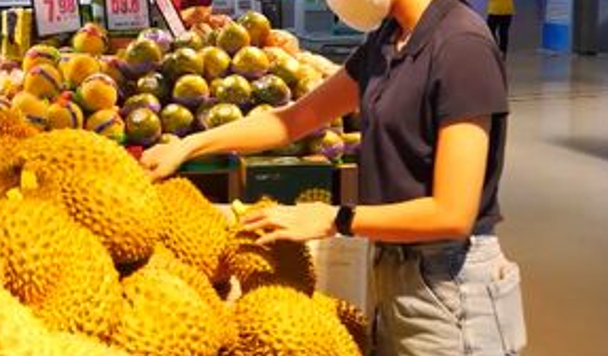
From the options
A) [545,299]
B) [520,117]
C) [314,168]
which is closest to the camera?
[314,168]

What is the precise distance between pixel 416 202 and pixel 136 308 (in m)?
0.53

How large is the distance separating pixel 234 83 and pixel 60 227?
2.48 metres

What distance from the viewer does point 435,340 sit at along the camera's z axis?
6.56 ft

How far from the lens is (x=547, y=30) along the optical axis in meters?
18.4

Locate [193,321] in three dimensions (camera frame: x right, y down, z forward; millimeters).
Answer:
(-161, 208, 1616)

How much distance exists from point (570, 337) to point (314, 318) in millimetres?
3027

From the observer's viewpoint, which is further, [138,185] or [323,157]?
[323,157]

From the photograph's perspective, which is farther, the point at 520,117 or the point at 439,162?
the point at 520,117

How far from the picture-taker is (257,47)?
174 inches

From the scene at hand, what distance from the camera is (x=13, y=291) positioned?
155cm

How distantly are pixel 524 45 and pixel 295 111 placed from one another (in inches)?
653

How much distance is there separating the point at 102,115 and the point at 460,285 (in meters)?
2.14

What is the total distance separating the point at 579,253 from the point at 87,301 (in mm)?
4704

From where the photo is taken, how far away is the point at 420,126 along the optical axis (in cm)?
196

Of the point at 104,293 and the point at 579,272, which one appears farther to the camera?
the point at 579,272

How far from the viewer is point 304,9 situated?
18246 mm

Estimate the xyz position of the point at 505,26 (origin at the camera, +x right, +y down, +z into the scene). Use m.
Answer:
(2.93, -2.21, 16.23)

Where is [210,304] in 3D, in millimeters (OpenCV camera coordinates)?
(-148, 200, 1757)

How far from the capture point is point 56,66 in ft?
13.3

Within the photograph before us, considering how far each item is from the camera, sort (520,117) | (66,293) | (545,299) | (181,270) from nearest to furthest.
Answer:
1. (66,293)
2. (181,270)
3. (545,299)
4. (520,117)

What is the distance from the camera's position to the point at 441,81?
6.17 feet

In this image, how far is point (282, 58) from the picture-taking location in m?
4.27
